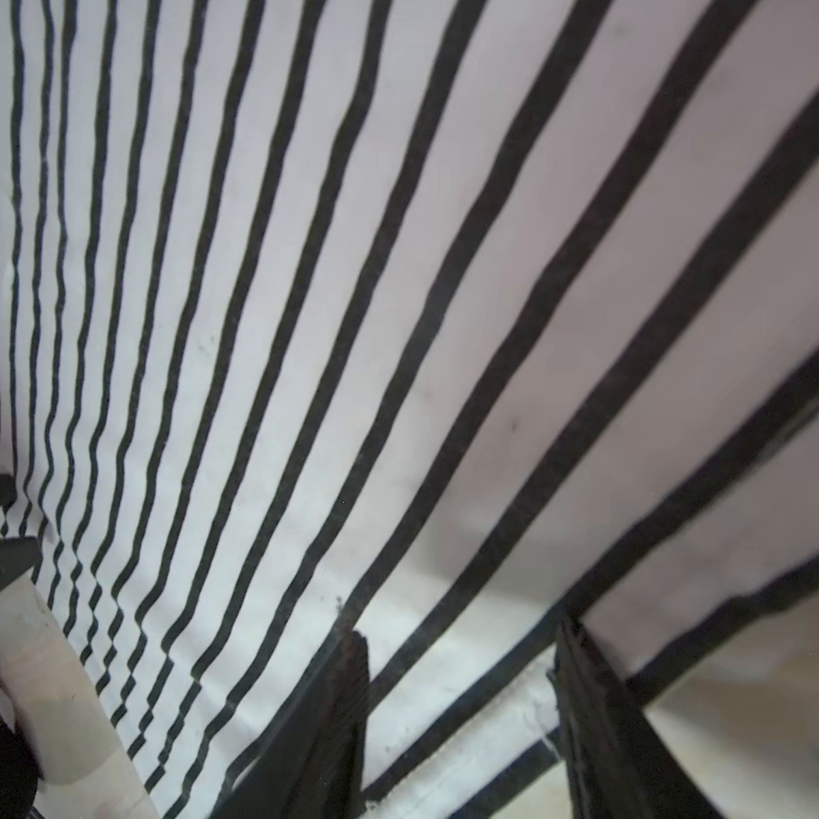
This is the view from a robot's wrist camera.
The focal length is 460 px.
The end effector points straight at the striped fabric @ (x=431, y=322) after shifting 5 mm left and 56 mm up.
In the gripper's forward direction, the gap from the tips to the striped fabric @ (x=431, y=322) measures 32 mm.
